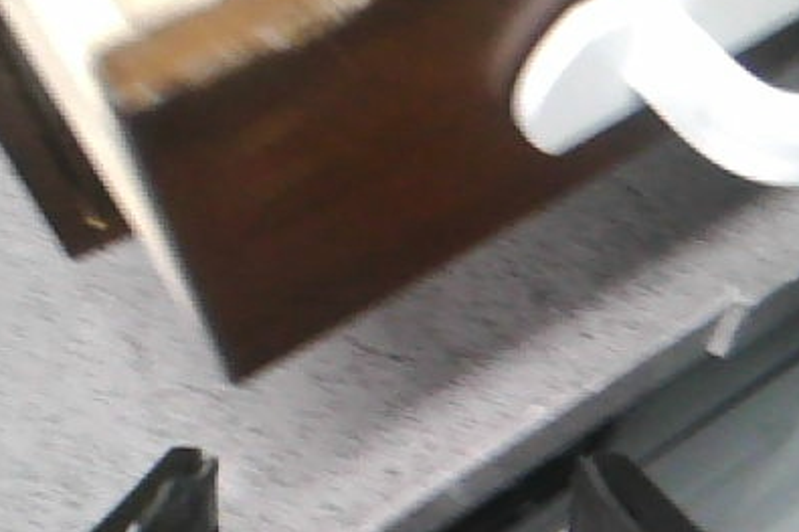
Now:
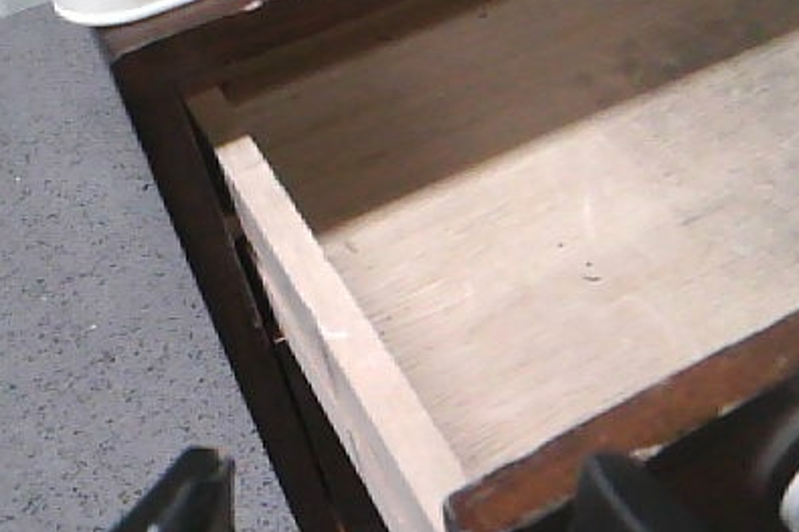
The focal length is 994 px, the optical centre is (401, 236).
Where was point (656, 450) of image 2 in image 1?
[362, 0]
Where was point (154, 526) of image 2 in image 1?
on the gripper
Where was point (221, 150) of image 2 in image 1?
out of view
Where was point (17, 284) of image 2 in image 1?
out of view
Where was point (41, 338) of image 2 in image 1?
out of view
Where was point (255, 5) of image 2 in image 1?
out of view
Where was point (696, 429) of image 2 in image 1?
out of view
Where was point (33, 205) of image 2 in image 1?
out of view
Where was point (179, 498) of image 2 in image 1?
on the gripper
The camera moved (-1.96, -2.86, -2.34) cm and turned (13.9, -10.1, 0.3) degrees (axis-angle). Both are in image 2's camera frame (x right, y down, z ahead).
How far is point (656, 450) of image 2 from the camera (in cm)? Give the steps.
Same point in image 1: (362, 0)
Lens distortion: small
With the camera's turn undone = (362, 0) rotated by (-13.9, 10.1, -0.3) degrees = (537, 245)
Parallax in y = 245 - 450 = -205 px
Pixels from centre = 245 - 236 = 9 px
Depth = (focal length × move down - pixels from centre × move ahead) / parallax = (994 × (-2.86) - 9 × (-2.34)) / (-205) = (-2842.84 - (-21.06)) / (-205) = -2821.78 / (-205) = 13.8 cm
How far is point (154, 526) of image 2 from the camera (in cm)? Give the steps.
Same point in image 1: it moves with the camera, so can't triangulate
Depth by eye ≈ 9.0 cm
